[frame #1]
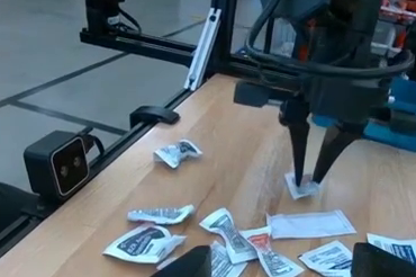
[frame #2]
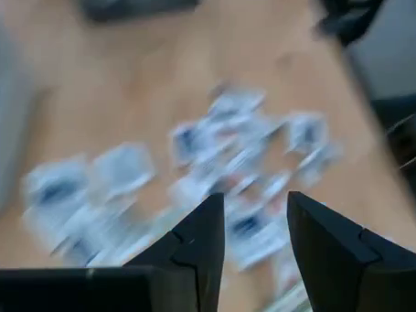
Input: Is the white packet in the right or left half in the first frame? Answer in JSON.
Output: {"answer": "left"}
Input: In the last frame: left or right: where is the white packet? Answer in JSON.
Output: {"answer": "left"}
